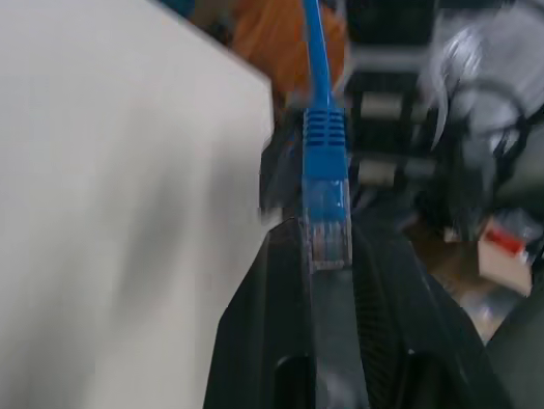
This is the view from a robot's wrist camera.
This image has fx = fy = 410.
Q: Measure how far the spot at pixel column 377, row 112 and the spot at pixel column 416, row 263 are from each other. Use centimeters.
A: 14.9 cm
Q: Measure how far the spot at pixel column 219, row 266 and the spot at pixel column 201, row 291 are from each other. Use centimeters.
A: 3.0 cm
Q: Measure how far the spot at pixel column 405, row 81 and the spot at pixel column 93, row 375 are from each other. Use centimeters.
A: 21.1 cm
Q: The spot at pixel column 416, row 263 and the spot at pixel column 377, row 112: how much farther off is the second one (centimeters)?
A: 13.4 cm
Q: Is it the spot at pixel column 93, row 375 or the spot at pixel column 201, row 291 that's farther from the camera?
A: The spot at pixel column 201, row 291
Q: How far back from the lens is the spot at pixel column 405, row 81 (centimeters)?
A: 19.8 cm
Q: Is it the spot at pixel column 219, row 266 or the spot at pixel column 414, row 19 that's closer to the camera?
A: The spot at pixel column 414, row 19
